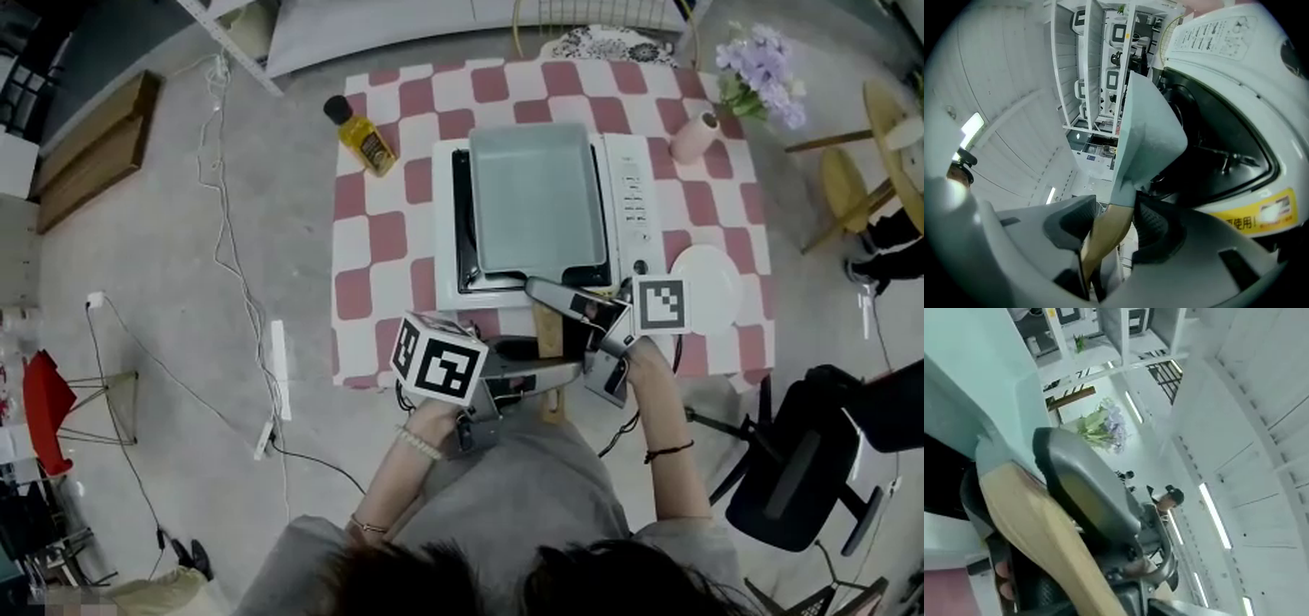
how far away is the point at [1187, 403] from the camera in this shot
Give it in metres. ~3.22 m
Find the distance between the point at [1240, 469] and the camera. Give it in metres. ~2.49 m
Camera-to-handle seen at [1083, 592] range? Give it in metres. ~0.08 m
Compared with the point at [1237, 586], is the point at [1048, 532] closer to the camera? Return a boolean. True
If I'm looking through this camera, how far away is the point at [1070, 371]? Give it in metres. ~1.29 m
